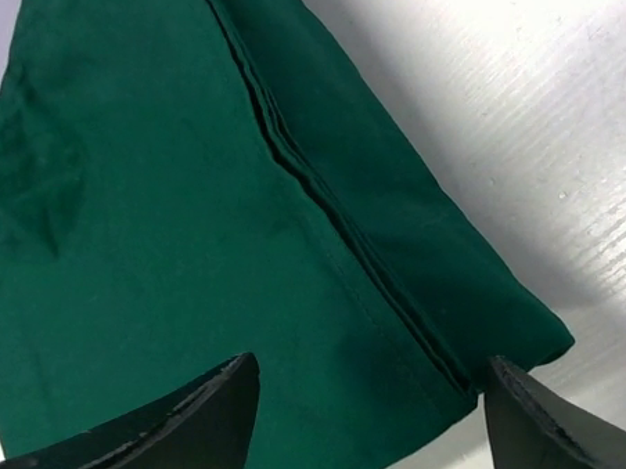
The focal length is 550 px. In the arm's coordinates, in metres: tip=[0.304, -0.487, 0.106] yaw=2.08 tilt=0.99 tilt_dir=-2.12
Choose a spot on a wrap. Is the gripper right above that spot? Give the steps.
Wrap: pixel (186, 228)
Going straight down, the gripper lands at: (414, 356)
Offset right in the image: about -0.144 m
Offset up in the image: about 0.045 m
Image right, in the arm's axes = (cos(yaw), sin(yaw)) = (cos(2.08), sin(2.08)) = (-0.487, 0.873)
Image up, in the arm's axes = (-sin(yaw), cos(yaw)) = (-0.873, -0.487)
Move = offset right * image right + offset up * image up = -0.144 * (-0.487, 0.873) + 0.045 * (-0.873, -0.487) = (0.031, -0.148) m
New position = tip + move = (0.304, -0.487) + (0.031, -0.148) = (0.335, -0.635) m
Length of the move = sqrt(0.031^2 + (-0.148)^2) = 0.151 m
Lined up (within 0.02 m)? 0.151 >= 0.02, so no
